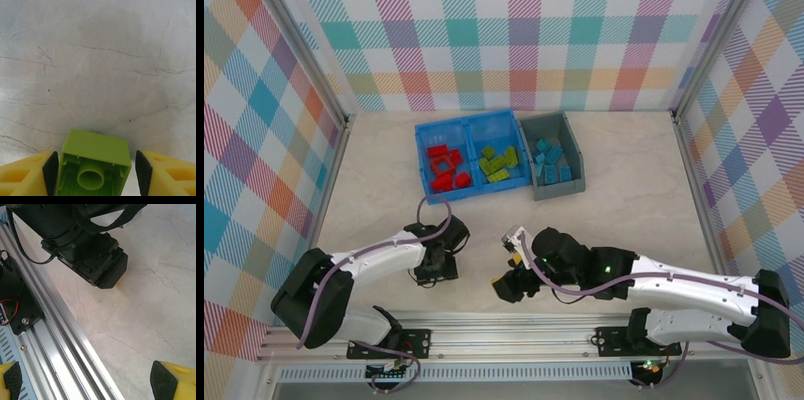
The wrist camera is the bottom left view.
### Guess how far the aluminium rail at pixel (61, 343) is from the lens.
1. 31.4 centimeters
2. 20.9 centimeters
1. 31.4 centimeters

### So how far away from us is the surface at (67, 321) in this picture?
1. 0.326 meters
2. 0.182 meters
1. 0.326 meters

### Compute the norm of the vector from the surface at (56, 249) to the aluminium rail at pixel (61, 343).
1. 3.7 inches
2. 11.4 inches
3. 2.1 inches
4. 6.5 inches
4. 6.5 inches

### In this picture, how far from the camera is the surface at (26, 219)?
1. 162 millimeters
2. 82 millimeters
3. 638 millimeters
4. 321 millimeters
1. 162 millimeters

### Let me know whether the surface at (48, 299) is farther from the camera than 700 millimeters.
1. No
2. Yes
1. No

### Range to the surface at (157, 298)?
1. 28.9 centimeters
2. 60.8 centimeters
1. 28.9 centimeters

